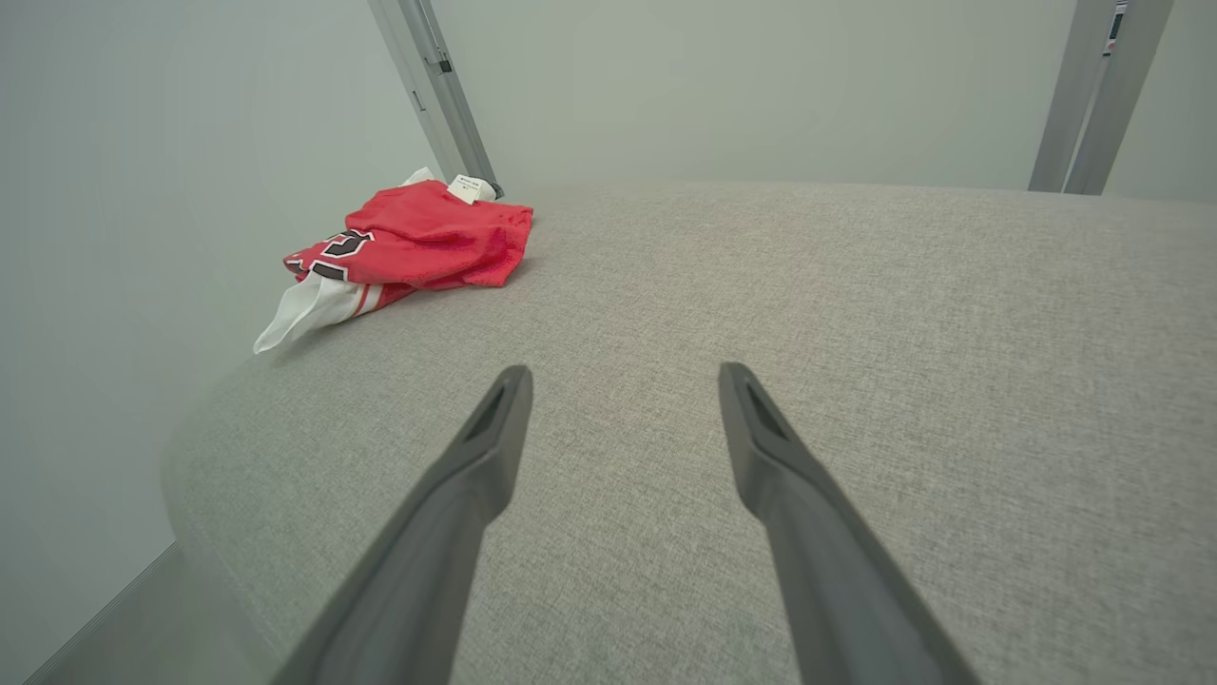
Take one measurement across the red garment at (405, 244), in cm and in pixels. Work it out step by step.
Real size ≈ 21.2 cm
Endpoints: (287, 266), (530, 221)
Size in the image = √((530 − 287)² + (266 − 221)²) = 247 px
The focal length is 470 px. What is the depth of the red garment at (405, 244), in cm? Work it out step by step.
Depth = focal length × real size ÷ size in the image = 470 × 21.2 ÷ 247 = 40.3 cm
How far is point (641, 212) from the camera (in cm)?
42.5
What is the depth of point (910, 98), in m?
0.567
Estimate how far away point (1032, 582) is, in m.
0.140
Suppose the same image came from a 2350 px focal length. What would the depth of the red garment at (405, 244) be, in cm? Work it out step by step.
Depth = focal length × real size ÷ size in the image = 2350 × 21.2 ÷ 247 = 201.7 cm
